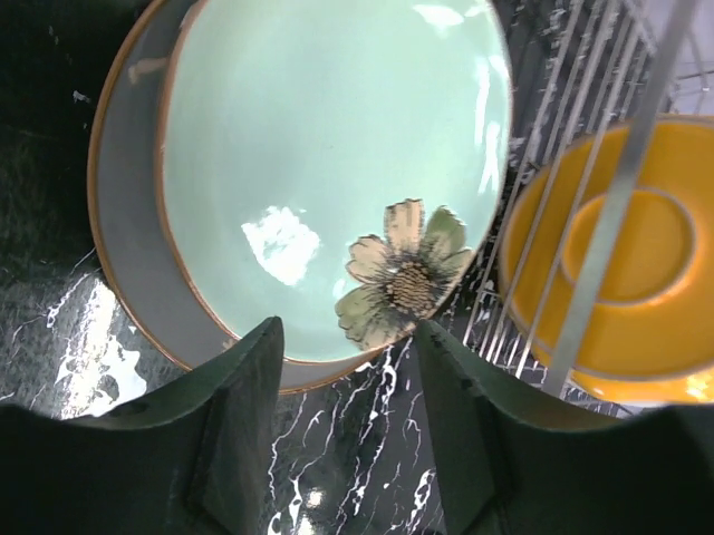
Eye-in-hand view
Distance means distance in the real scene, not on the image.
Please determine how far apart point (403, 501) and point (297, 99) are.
About 37 centimeters apart.
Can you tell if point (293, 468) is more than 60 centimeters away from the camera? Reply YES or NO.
NO
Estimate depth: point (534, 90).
Approximately 37 centimeters.
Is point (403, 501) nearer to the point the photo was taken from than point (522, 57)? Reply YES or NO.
NO
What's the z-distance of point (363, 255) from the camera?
23 centimeters from the camera.
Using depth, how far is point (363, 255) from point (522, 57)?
They're about 24 centimeters apart.
